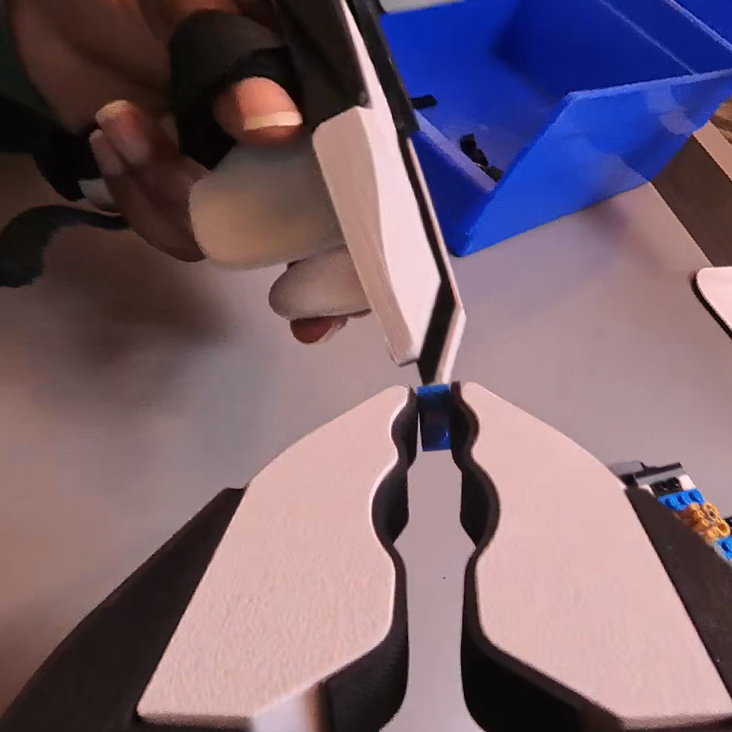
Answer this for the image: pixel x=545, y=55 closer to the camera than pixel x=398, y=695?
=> Nope.
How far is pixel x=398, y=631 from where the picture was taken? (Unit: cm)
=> 7 cm.
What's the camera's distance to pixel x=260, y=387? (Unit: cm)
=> 24 cm.
